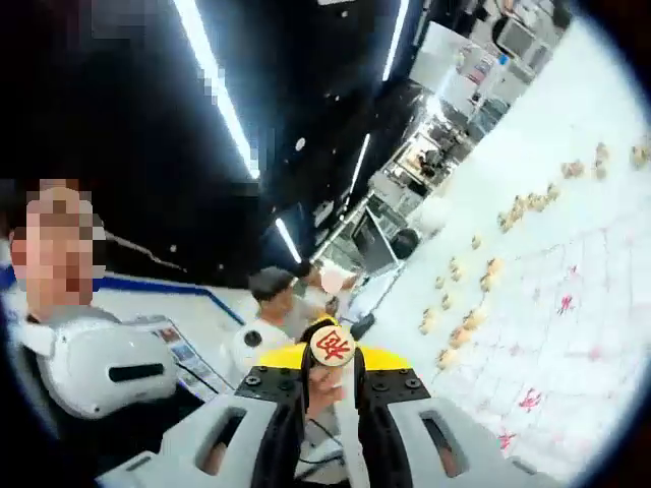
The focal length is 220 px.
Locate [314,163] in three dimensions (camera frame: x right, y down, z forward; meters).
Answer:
(-0.327, -1.543, 3.834)

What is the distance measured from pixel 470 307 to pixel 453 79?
184.77 inches

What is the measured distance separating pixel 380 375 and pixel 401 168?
5.554 meters

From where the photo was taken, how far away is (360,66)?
2606mm

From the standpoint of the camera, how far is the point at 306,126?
2.921 metres

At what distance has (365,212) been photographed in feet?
2.582

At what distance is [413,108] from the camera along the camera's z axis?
414.4cm

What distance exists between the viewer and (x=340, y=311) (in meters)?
1.083

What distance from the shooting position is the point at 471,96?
8.882 ft

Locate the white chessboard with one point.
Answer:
(570, 334)

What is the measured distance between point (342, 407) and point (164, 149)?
7.647 ft

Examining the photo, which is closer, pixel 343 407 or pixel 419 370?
pixel 419 370

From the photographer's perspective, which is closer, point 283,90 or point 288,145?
point 283,90

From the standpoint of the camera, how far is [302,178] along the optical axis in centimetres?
389.6

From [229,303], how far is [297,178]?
266.9cm

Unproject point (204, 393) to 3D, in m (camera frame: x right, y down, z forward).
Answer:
(-1.087, 1.274, 1.258)

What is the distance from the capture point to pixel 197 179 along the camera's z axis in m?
2.060

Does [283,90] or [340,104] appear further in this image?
[340,104]
